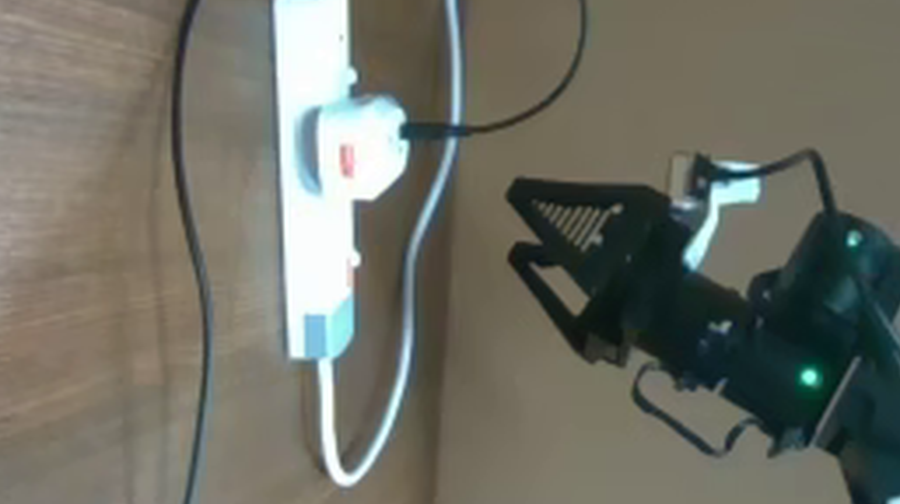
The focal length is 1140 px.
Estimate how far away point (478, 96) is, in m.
0.99
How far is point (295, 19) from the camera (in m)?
0.56
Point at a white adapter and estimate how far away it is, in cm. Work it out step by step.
Pixel: (341, 148)
Edges: (282, 172), (401, 168)
Size in pixels = sqrt((401 - 282)**2 + (172 - 168)**2) = 119 px
Real size ~ 6.2 cm
Distance from the camera = focal length * real size / size in pixels = 1140 * 6.2 / 119 = 59.4 cm
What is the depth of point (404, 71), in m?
0.81
